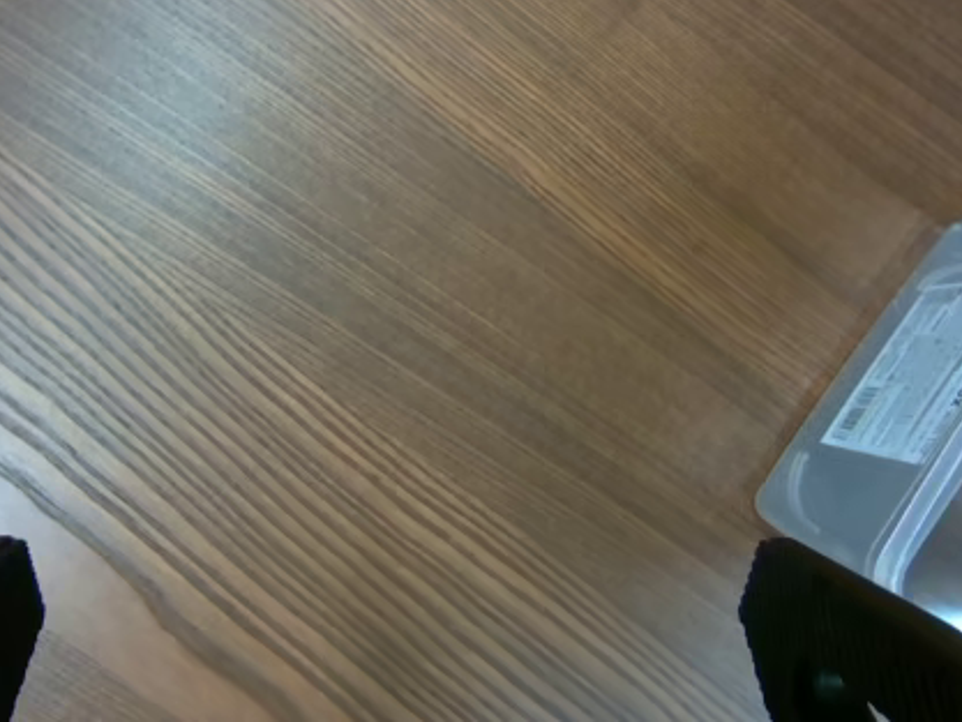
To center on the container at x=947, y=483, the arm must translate right.
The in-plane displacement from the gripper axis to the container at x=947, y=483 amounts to 16.6 cm to the right and 7.2 cm down.
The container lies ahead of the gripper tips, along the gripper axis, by 10.6 cm.
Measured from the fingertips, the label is 25.3 cm away.
